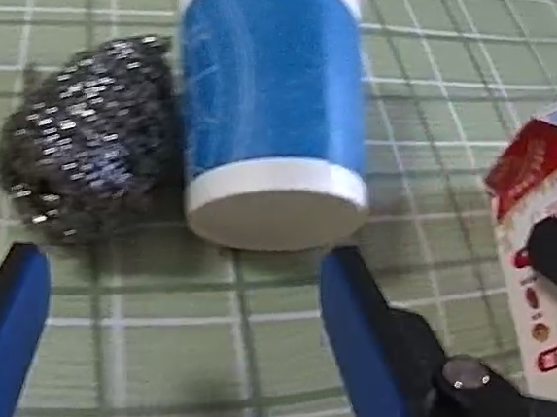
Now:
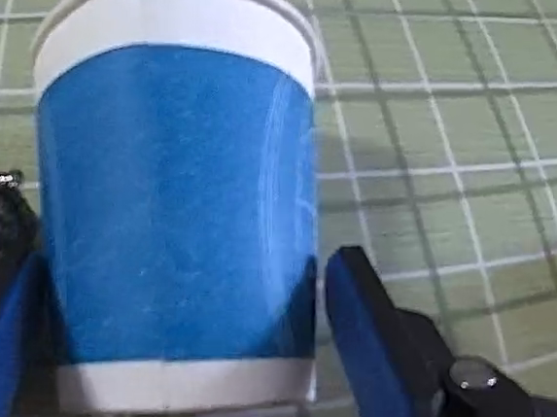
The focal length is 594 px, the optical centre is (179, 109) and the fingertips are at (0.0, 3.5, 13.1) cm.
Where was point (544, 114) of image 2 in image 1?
[504, 57]
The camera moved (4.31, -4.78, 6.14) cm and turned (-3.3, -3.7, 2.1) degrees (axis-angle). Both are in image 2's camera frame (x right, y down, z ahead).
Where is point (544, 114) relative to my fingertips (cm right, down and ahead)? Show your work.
In image 1: (504, 57)
Lens distortion: too large to triangulate
Depth by eye ≈ 18.5 cm
Right of the camera ≈ 13.2 cm
Down from the camera ≈ 0.2 cm
Offset = (right, down, depth) − fingertips = (13.2, 0.2, 18.5) − (0.0, 3.5, 13.1) = (13.2, -3.3, 5.4) cm
Between the fingers? no
